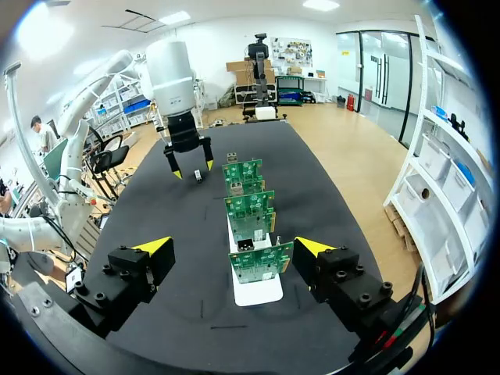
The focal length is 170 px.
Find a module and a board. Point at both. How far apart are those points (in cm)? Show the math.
Module: pixel (244, 179), depth ≈ 28.3 cm
Board: pixel (251, 212), depth ≈ 23.1 cm
Gap across the image ≈ 4.9 cm
Depth gap = 28.3 - 23.1 = 5.2 cm
Distance = √(gap across the image² + depth gap²) = √(4.9² + 5.2²) = 7.1 cm
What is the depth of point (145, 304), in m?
0.209
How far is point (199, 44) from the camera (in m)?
2.702
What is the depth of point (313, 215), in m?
0.338
